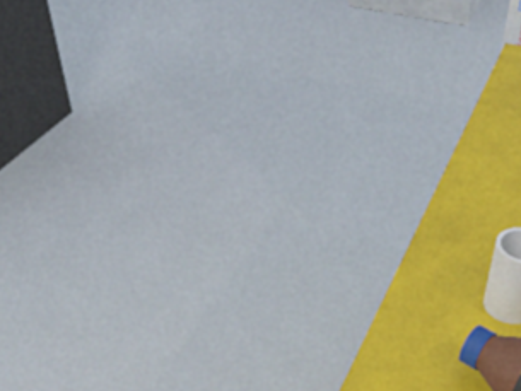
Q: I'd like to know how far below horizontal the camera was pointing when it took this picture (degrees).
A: Around 36 degrees
